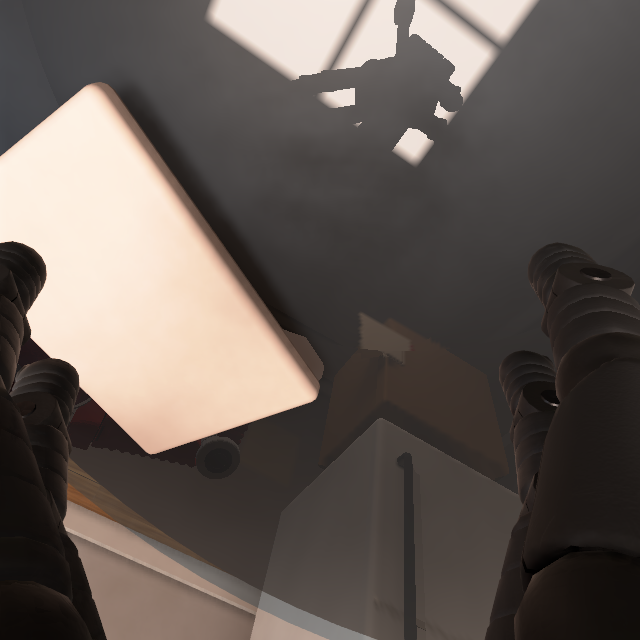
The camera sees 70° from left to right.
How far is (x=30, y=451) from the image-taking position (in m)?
0.064

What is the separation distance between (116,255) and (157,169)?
0.230ft

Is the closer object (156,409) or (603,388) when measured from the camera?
(603,388)

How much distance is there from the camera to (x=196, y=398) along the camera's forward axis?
37.8 centimetres

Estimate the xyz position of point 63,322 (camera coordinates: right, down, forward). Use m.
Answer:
(-0.198, 0.002, 0.354)

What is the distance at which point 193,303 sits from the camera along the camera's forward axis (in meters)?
0.326

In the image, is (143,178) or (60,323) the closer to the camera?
(143,178)

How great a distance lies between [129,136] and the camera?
0.271 metres

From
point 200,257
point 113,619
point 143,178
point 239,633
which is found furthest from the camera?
point 239,633

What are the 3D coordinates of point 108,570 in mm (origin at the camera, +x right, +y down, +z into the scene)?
(-878, 1040, 1900)

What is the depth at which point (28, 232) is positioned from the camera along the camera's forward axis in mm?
314

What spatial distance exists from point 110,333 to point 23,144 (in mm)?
140

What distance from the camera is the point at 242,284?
1.051 feet

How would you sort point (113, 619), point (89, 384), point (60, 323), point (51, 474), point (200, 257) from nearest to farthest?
1. point (51, 474)
2. point (200, 257)
3. point (60, 323)
4. point (89, 384)
5. point (113, 619)

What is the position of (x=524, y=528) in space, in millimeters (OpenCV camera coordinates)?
(41, 42, 92)

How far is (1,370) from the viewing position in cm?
8.1

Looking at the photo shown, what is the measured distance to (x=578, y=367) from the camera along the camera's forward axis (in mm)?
79

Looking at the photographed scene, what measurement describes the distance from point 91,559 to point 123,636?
32.2cm

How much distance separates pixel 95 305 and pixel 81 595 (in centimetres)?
29.5

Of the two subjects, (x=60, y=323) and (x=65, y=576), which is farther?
(x=60, y=323)

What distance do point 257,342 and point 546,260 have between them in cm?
24.1

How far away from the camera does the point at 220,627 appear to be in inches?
77.66

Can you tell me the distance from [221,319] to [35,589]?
0.955 ft
